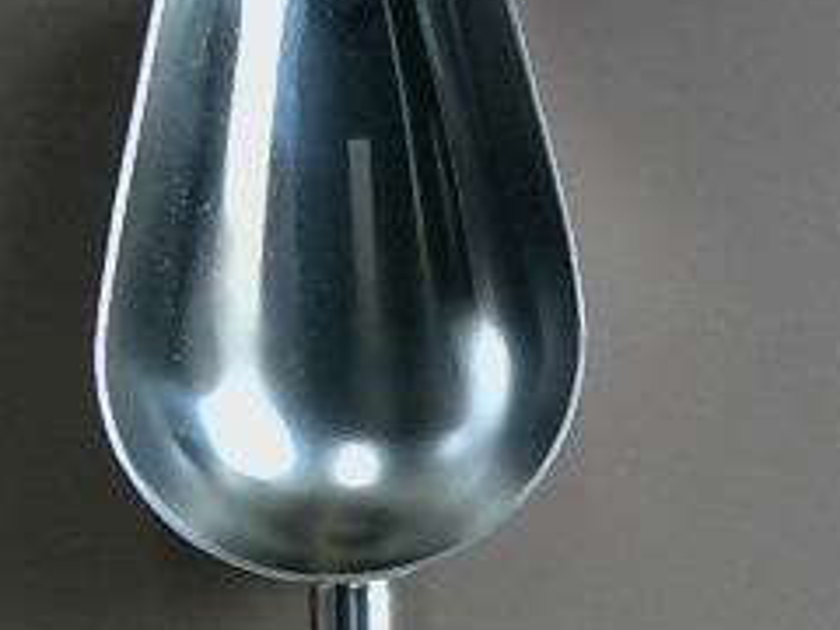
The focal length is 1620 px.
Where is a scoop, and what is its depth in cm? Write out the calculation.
Location: (341, 313)
Opposite edges: (138, 491), (530, 491)
Size in the image = 530 - 138 = 392 px
Physical size ≈ 7.7 cm
Distance = focal length * physical size / size in the image = 1620 * 7.7 / 392 = 31.8 cm
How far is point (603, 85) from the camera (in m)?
0.354
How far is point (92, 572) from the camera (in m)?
0.361
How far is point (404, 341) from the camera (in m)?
0.337
